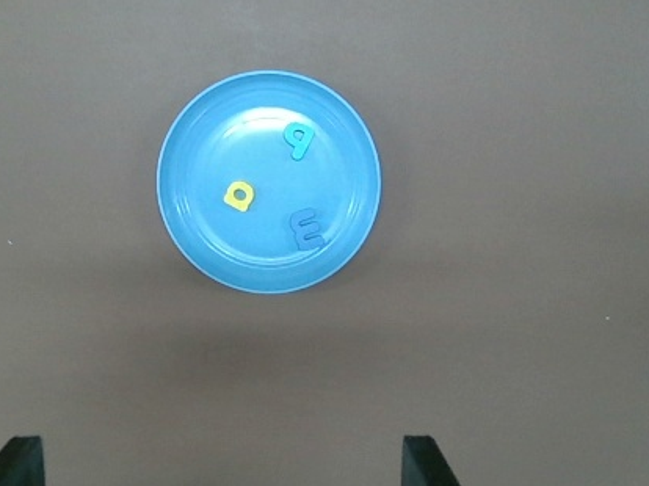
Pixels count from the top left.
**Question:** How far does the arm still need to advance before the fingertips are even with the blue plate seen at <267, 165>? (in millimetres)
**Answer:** approximately 401 millimetres

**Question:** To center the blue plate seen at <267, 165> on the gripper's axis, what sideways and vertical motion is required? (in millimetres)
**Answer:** 13 millimetres right and 77 millimetres up

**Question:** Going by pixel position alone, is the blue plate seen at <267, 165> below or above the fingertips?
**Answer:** above

